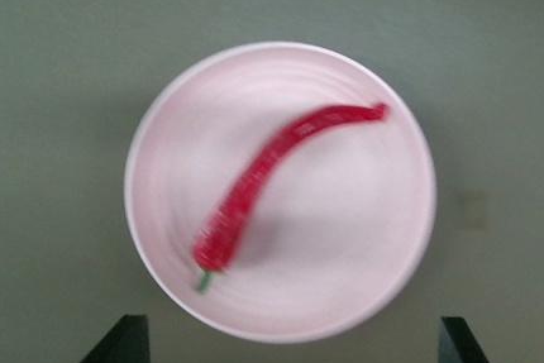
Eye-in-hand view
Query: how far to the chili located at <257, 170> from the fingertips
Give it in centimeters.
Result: 17.4
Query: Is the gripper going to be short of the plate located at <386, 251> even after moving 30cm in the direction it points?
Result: Nope.
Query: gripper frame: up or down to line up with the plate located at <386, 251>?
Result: down
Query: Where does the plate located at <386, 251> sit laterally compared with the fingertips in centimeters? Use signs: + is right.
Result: 5.1
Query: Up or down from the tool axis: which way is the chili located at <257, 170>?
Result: up
